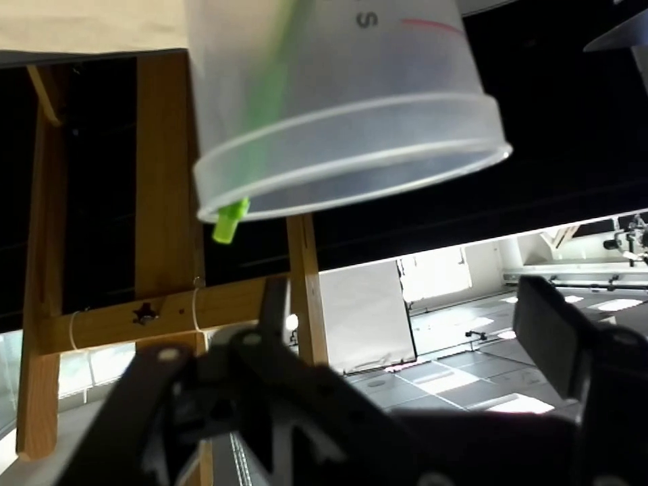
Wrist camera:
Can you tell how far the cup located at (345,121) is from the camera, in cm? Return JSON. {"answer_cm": 10.8}
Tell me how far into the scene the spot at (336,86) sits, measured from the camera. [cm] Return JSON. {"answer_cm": 11.1}
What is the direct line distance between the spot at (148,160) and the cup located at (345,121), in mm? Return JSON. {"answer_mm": 825}
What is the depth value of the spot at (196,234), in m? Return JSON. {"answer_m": 0.807}
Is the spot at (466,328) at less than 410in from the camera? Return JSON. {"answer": true}
